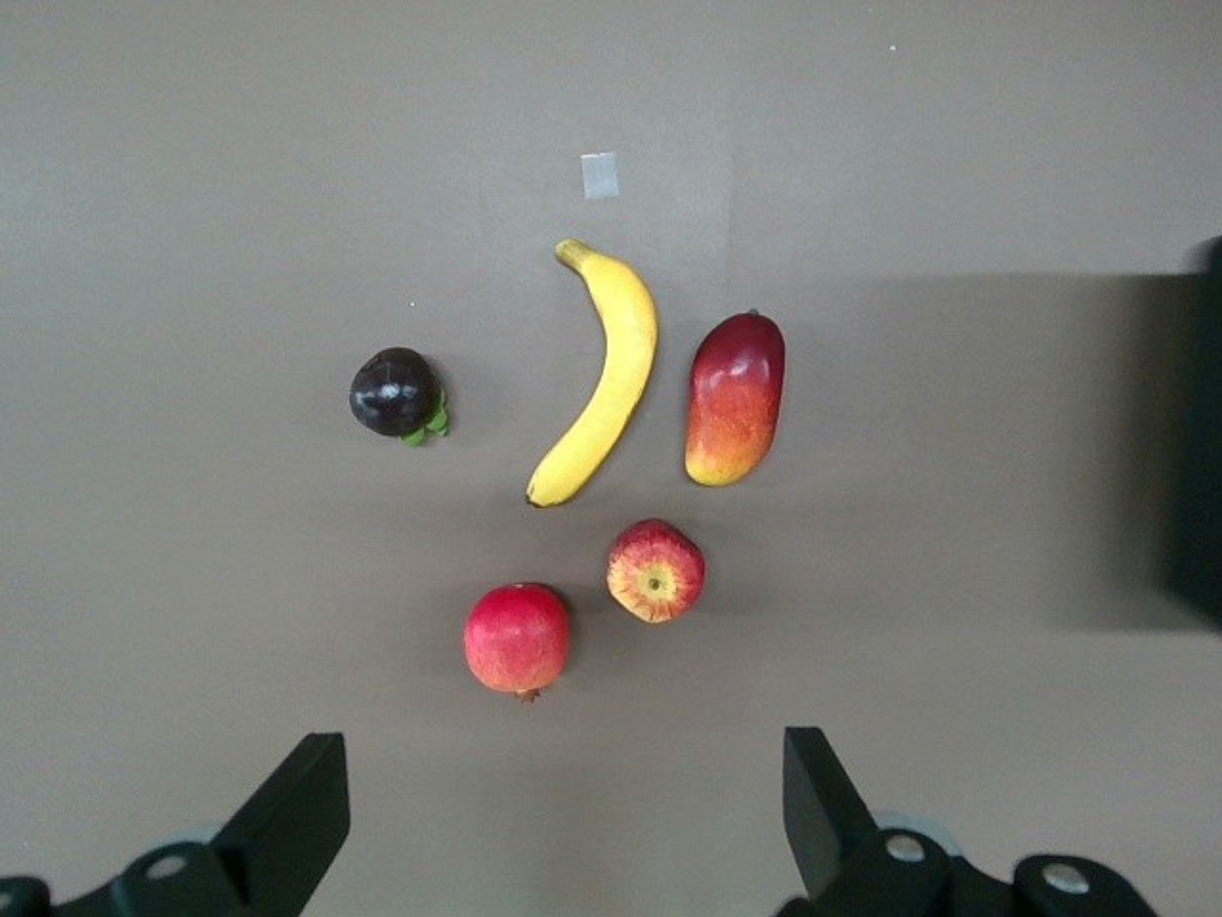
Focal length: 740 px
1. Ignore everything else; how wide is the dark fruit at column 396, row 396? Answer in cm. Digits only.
6.1
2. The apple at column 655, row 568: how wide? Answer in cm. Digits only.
7.0
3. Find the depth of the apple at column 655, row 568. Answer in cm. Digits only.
50.9
